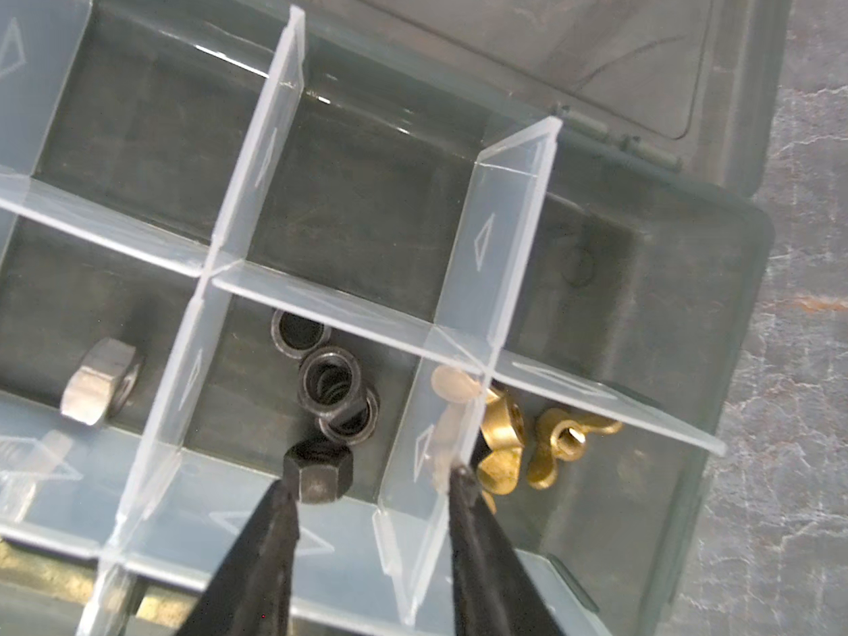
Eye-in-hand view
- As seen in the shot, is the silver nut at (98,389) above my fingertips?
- Yes.
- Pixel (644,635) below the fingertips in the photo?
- Yes.
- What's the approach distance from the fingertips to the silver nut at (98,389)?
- Close to 3.9 cm.
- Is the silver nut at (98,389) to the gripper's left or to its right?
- Left, as far as I can tell.
